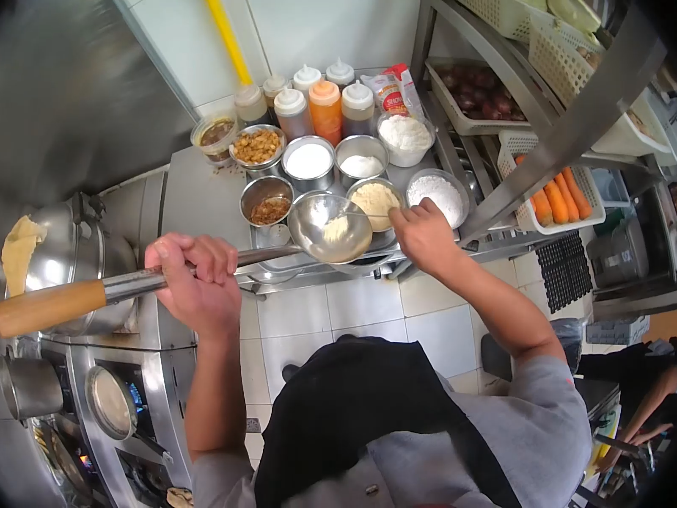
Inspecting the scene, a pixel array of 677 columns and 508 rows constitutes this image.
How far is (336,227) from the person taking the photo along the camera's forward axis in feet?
1.558

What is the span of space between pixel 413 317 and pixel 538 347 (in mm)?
1103

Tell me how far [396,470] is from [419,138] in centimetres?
66.5

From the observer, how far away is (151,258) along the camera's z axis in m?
0.184

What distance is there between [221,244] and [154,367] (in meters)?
0.701

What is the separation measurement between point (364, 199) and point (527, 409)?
0.487 meters

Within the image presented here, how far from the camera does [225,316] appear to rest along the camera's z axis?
0.225 meters

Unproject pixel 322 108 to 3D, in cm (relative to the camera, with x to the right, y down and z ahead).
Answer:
(-3.1, -32.5, 51.7)

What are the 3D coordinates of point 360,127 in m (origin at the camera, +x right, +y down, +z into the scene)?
(0.054, -0.297, 0.560)

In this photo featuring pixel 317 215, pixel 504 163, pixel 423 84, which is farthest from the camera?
pixel 423 84

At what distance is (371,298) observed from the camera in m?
1.416

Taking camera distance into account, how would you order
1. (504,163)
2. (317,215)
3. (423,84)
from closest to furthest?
(317,215)
(504,163)
(423,84)

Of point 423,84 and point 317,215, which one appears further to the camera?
point 423,84

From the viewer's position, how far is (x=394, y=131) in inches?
23.46

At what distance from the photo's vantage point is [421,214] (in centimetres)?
39.1

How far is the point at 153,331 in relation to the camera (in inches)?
25.36

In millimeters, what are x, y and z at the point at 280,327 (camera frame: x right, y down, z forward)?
(-315, 409, 1379)

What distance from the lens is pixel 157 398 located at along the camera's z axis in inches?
23.41

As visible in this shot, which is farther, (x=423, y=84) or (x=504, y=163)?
(x=423, y=84)

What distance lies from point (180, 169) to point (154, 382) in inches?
27.10

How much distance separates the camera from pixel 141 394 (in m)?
0.577

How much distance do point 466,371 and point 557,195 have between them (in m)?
1.136
